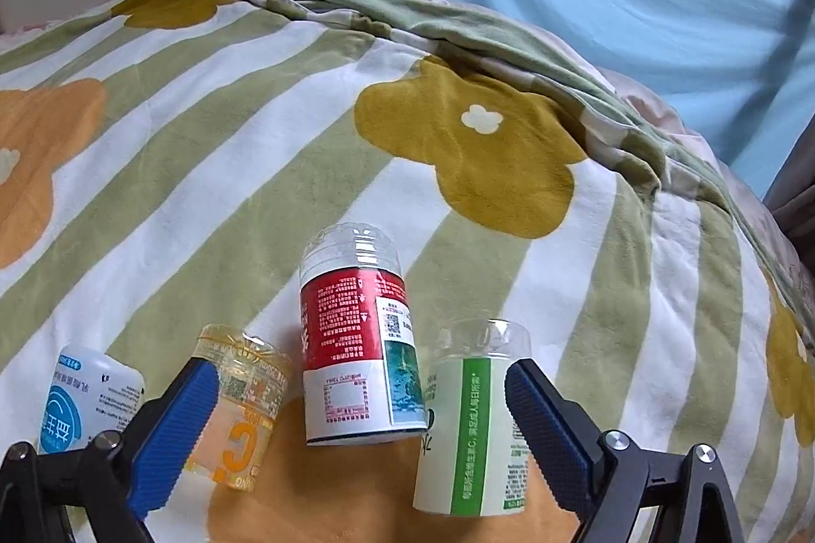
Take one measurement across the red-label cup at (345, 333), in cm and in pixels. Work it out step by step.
True size ≈ 5.9 cm
Edges: (302, 335), (412, 330)
Size in the image = √((412 − 302)² + (335 − 330)²) = 110 px
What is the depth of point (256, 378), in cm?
17.3
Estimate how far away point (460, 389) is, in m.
0.17
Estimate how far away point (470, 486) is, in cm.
14.4
